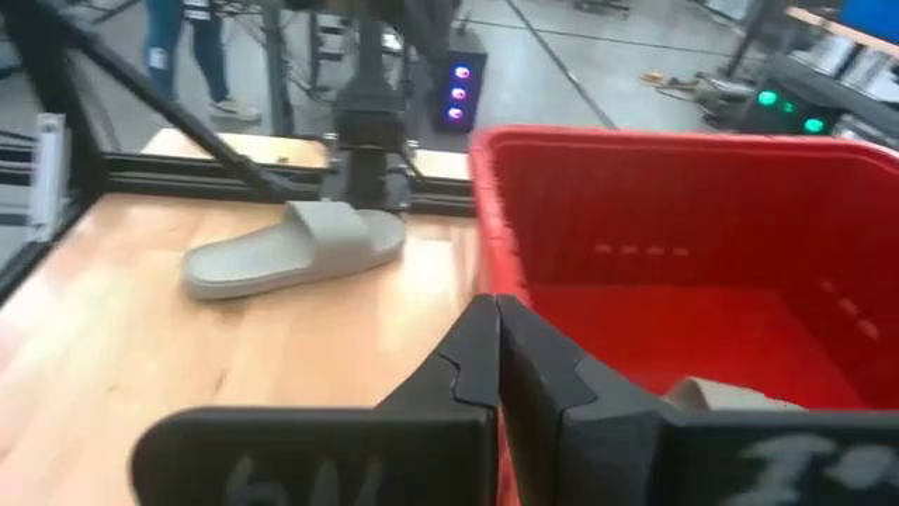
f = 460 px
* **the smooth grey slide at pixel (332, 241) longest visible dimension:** 26.1 centimeters.
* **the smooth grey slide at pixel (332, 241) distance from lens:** 51.9 centimeters.
